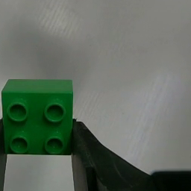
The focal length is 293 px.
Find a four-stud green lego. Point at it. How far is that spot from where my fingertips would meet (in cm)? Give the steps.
Where the fingertips would meet: pixel (38, 127), depth ≈ 14.9 cm
Four-stud green lego: pixel (39, 116), depth ≈ 12.9 cm
Ahead = object depth - fingertip depth = 12.9 - 14.9 = -2.0 cm
Right of the fingertips ≈ 0.1 cm
Down from the fingertips ≈ -0.7 cm
Straight-line distance = sqrt(ahead^2 + right^2 + down^2) = sqrt((-2.0)^2 + 0.1^2 + (-0.7)^2) = 2.1 cm
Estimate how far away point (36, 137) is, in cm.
13.2
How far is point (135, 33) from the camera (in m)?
0.403
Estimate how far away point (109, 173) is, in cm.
8.0
